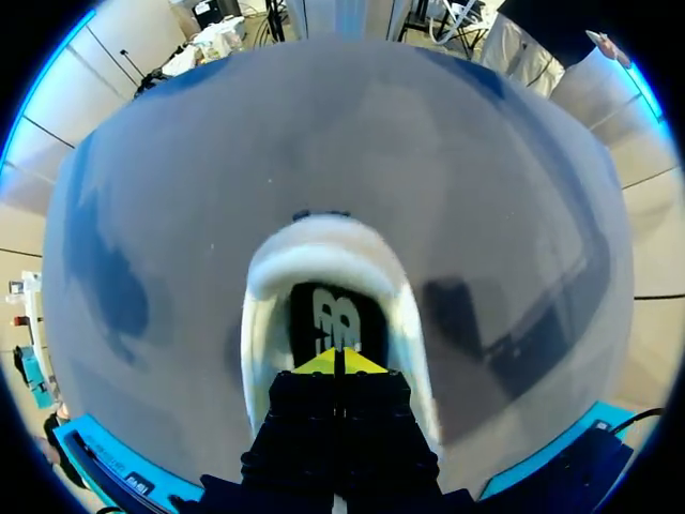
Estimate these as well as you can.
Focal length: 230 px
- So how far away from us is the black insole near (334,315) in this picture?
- roughly 0.127m
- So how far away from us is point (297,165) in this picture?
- roughly 0.186m
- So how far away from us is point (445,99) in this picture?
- roughly 0.197m
